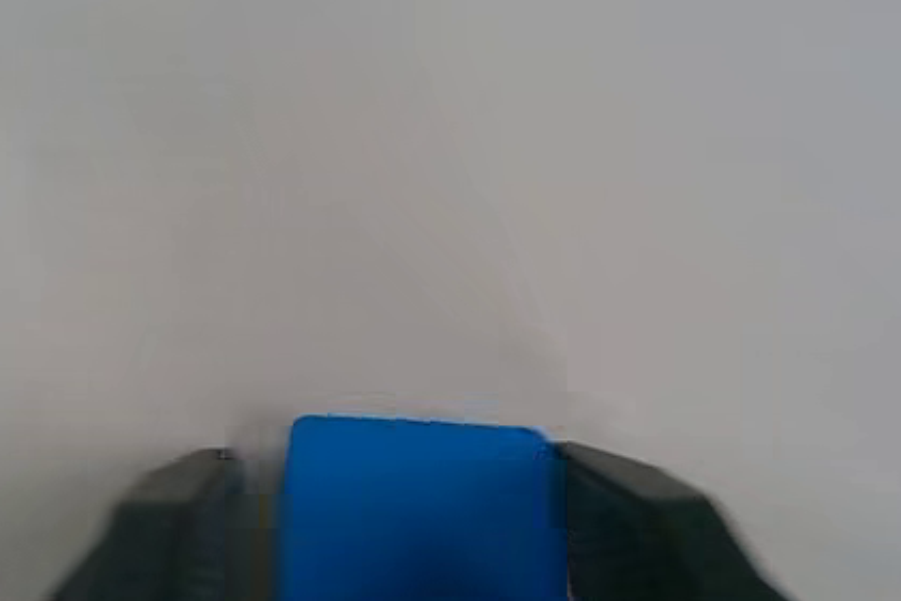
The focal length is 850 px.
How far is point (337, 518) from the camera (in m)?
0.091
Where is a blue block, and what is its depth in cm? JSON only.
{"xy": [420, 580], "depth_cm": 8.8}
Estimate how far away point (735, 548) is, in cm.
7.1
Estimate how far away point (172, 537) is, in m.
0.072
